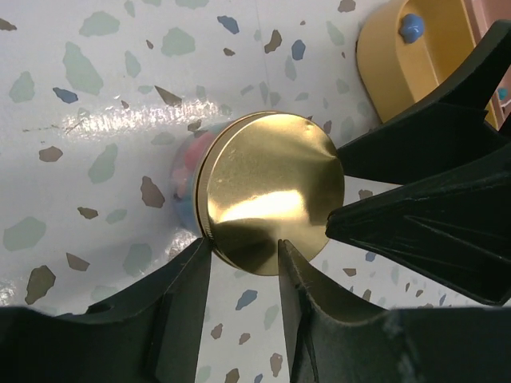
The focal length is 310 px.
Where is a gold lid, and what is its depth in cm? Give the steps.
Location: (270, 183)
Endpoints: (237, 266), (300, 116)
Span in the image = sqrt((300 - 237)^2 + (266 - 116)^2) = 163 px
Real span ≈ 7.9 cm
Depth = focal length * real span / span in the image = 310 * 7.9 / 163 = 15.0 cm
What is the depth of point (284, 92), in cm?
22.9
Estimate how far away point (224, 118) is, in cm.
20.7
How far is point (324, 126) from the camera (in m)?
0.25
